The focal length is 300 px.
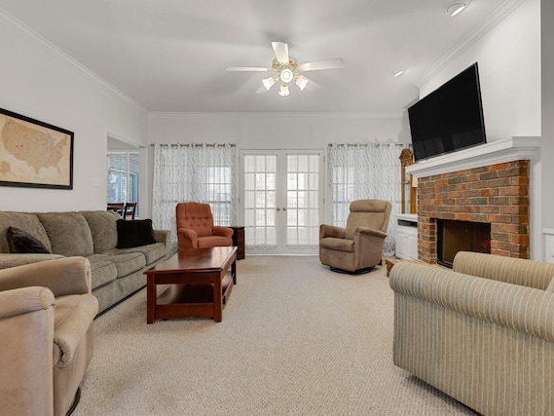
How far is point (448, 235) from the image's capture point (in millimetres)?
3664

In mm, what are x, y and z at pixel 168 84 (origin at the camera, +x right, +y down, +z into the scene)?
(-1541, -1763, 4321)

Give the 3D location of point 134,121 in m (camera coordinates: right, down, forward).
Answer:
(-2.44, -1.49, 5.20)

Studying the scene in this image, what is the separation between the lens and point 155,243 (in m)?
3.93

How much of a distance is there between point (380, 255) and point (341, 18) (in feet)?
9.82

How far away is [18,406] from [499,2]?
403 centimetres

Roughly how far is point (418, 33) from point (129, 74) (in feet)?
11.4

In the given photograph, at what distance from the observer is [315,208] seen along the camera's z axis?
225 inches

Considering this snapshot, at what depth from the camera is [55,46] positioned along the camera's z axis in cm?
326

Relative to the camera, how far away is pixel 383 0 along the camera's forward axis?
8.25 ft

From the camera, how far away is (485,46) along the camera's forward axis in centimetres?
299

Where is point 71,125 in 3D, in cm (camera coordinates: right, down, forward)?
(-246, -99, 363)

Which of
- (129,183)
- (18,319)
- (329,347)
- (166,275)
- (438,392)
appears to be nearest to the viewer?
(18,319)

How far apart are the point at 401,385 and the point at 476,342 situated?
54cm

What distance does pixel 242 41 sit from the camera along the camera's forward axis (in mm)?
3142

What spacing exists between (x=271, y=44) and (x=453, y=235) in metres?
2.99

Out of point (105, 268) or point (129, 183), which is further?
point (129, 183)

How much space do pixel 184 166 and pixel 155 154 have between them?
583 millimetres

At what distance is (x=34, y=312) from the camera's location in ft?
3.53

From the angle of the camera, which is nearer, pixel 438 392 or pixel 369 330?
pixel 438 392

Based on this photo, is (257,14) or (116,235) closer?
(257,14)

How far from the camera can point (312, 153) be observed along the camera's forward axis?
224 inches

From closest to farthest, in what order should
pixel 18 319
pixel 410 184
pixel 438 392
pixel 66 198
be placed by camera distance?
pixel 18 319
pixel 438 392
pixel 66 198
pixel 410 184
